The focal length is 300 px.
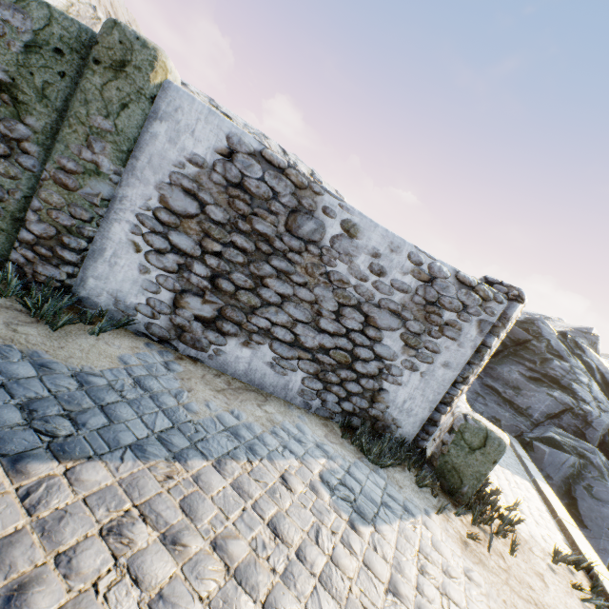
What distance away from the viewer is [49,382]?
8.77ft

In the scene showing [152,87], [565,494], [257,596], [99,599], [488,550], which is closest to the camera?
[99,599]

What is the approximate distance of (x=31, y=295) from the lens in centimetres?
360

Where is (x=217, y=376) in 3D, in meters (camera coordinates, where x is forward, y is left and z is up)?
(4.23, 1.21, -1.00)

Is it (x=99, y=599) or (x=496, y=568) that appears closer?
(x=99, y=599)

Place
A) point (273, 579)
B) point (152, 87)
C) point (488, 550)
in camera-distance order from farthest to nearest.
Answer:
1. point (488, 550)
2. point (152, 87)
3. point (273, 579)

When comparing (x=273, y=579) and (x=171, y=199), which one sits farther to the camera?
(x=171, y=199)

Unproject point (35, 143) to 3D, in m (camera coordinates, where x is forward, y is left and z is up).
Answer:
(3.50, 3.09, 1.85)

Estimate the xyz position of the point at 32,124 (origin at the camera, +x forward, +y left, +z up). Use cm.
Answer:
(346, 308, 205)

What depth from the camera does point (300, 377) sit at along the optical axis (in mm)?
4566

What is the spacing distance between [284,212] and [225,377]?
7.93 ft

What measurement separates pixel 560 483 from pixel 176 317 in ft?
39.0

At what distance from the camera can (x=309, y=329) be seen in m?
4.41

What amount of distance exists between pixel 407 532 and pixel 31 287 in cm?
512

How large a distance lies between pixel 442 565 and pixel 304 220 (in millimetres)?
4197

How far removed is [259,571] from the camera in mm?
2145

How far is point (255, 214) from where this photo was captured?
156 inches

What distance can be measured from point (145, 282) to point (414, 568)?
437 cm

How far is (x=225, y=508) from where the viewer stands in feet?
8.05

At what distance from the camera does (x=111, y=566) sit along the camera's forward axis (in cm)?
174

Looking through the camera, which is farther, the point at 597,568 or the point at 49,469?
the point at 597,568

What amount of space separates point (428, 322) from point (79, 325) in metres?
4.65

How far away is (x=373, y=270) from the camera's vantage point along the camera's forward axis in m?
4.32
